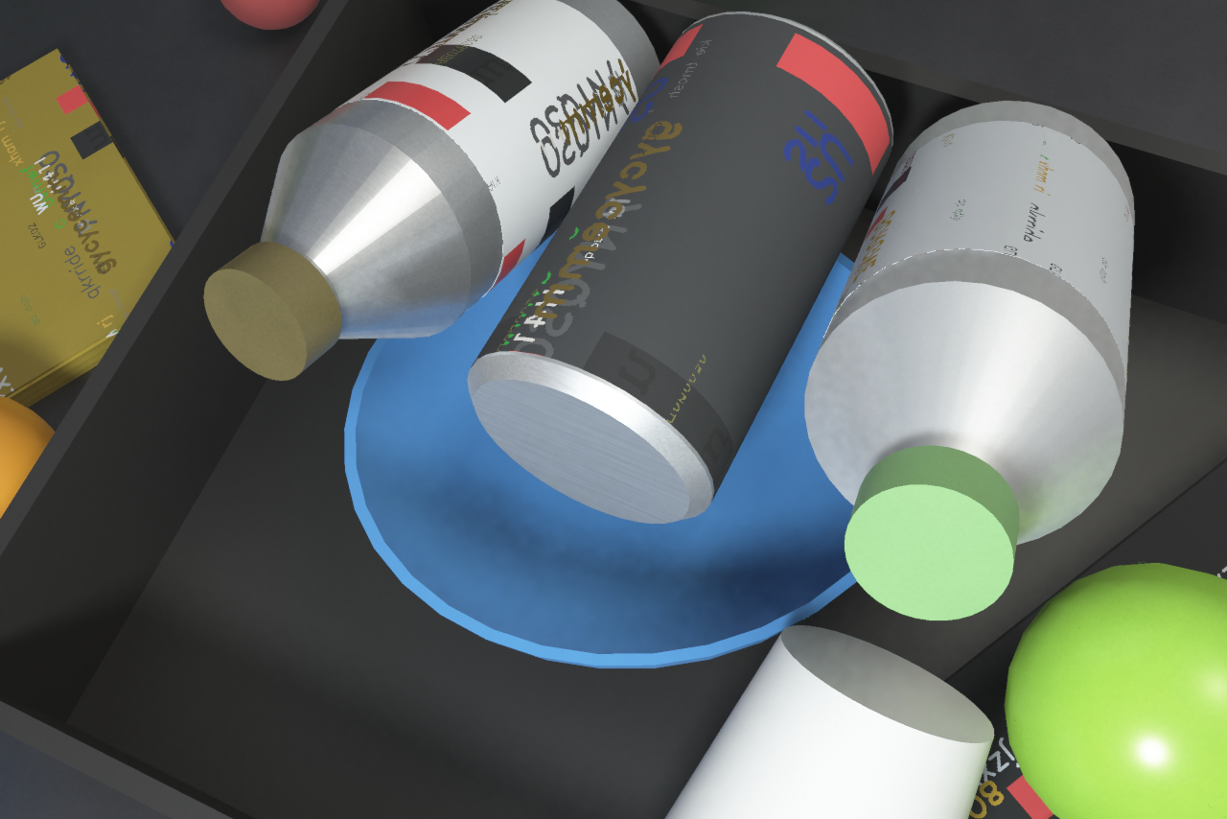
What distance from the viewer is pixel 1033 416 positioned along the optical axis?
0.882 ft

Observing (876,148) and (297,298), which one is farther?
(876,148)

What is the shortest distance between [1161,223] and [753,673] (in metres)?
0.17

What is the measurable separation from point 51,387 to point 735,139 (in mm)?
257

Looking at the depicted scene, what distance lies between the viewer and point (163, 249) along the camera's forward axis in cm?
48.1

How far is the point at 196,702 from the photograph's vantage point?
42.4 centimetres

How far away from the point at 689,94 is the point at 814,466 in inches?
4.24

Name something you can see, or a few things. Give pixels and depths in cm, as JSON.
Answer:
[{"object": "bottle", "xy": [977, 355], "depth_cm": 27.1}]

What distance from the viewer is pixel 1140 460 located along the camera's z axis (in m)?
0.42

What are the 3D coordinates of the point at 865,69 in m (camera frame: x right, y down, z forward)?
(0.070, -0.094, 0.398)

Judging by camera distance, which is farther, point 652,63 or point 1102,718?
point 652,63

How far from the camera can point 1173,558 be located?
368mm

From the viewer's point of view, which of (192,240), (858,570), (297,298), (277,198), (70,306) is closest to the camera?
(858,570)

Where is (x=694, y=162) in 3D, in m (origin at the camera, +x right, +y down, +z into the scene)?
(0.019, -0.059, 0.342)

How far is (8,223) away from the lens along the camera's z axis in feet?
1.62

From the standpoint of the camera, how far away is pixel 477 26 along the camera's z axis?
38.8cm

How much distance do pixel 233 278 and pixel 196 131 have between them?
0.685ft

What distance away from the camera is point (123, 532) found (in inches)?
16.49
